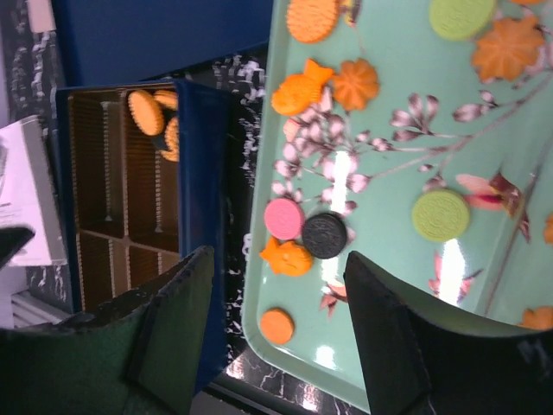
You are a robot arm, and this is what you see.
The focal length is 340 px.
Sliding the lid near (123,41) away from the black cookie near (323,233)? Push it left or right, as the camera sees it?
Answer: Left
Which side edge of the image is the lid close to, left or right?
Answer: Left
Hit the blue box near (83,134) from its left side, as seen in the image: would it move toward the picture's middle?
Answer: Yes
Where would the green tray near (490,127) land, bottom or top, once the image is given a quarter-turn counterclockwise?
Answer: Top
